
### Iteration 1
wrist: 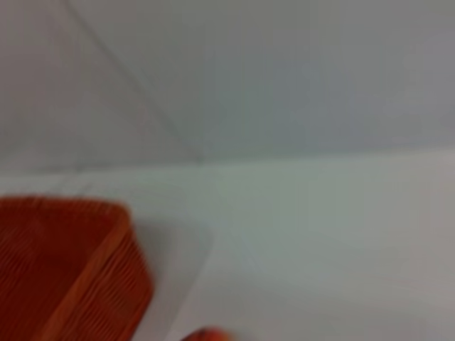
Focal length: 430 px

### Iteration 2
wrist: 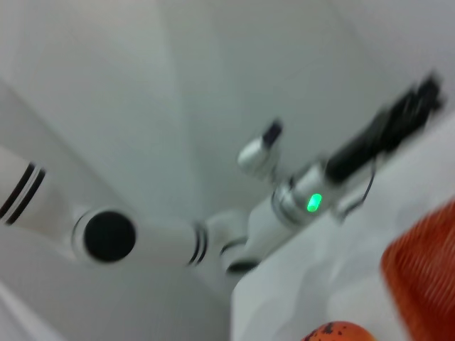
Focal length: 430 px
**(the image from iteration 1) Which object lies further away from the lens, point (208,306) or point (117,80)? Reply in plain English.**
point (117,80)

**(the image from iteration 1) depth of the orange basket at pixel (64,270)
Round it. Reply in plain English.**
0.50 m from the camera.

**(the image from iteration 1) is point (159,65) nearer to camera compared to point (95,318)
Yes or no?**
No.

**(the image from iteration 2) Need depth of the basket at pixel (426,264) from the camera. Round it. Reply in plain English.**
0.45 m.

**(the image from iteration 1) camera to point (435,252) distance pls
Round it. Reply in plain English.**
It's roughly 0.33 m from the lens.

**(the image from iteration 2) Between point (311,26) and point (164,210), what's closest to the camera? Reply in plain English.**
That would be point (311,26).

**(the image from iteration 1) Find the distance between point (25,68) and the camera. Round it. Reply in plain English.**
Maybe 0.56 m.

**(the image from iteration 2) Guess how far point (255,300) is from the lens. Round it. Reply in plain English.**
It's 0.75 m away.

